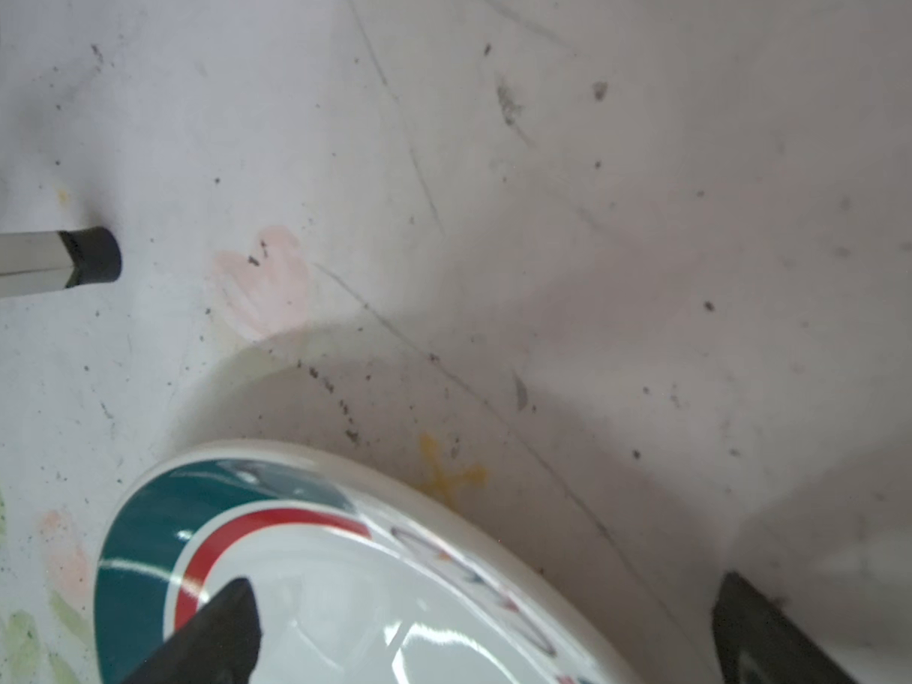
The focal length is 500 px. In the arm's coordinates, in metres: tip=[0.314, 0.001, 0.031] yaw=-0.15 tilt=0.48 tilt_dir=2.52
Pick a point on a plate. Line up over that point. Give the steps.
Plate: pixel (421, 639)
Going straight down, the gripper lands at: (533, 521)
Offset right in the image ~ -0.029 m
Offset up in the image ~ -0.041 m
Image right, in the arm's axes = (cos(yaw), sin(yaw)) = (cos(-0.15), sin(-0.15)) = (0.989, -0.149)
Image up, in the arm's axes = (-sin(yaw), cos(yaw)) = (0.149, 0.989)
Move = offset right * image right + offset up * image up = -0.029 * (0.989, -0.149) + (-0.041) * (0.149, 0.989) = (-0.035, -0.036) m
Target = tip + move = (0.314, 0.001) + (-0.035, -0.036) = (0.279, -0.035) m
Distance to move = sqrt((-0.035)**2 + (-0.036)**2) = 0.050 m
Lined up before moving (within 0.02 m)? 0.050 >= 0.02, so no
